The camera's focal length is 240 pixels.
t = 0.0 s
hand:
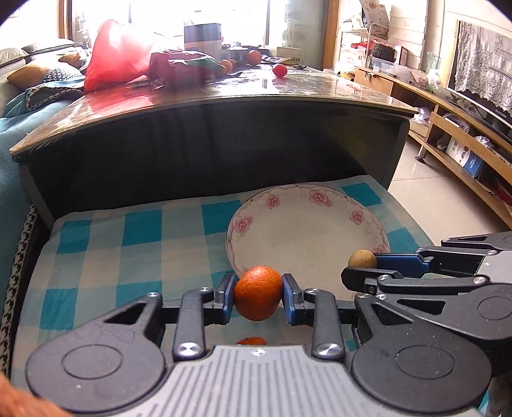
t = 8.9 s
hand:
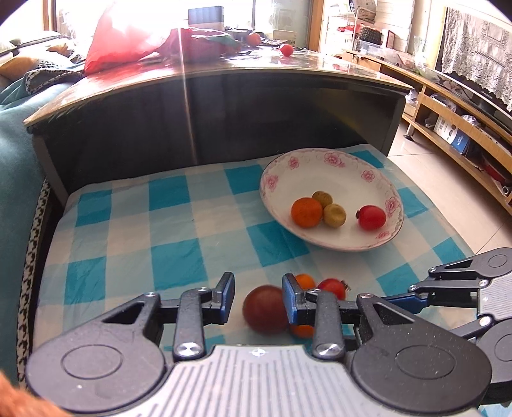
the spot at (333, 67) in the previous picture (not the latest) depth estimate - 2.13 metres
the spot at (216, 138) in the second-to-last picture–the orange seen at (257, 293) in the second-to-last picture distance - 0.21 metres
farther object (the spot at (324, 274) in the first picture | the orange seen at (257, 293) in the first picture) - the spot at (324, 274) in the first picture
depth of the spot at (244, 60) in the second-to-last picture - 0.55 metres
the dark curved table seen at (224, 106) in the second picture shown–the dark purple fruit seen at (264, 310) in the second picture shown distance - 0.25 metres
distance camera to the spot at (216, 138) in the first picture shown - 0.28 metres
